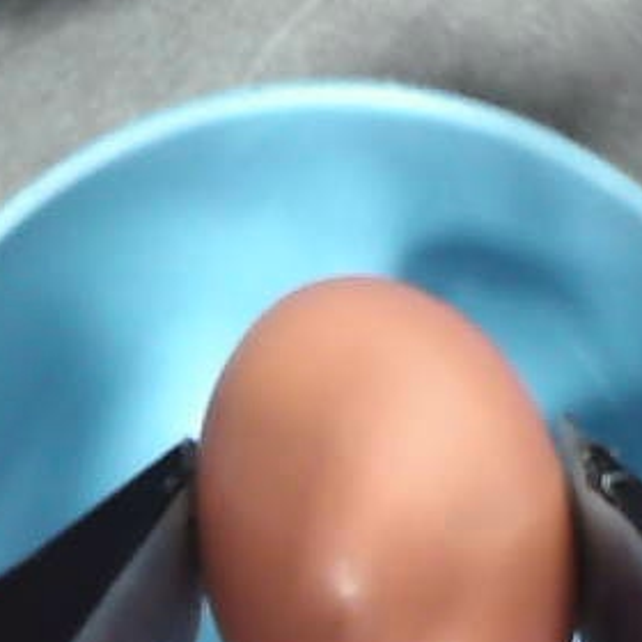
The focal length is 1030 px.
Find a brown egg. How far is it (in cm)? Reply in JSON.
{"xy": [388, 537], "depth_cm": 9.7}
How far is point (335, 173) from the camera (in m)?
0.142
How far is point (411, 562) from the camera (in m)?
0.097
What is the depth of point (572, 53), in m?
0.183
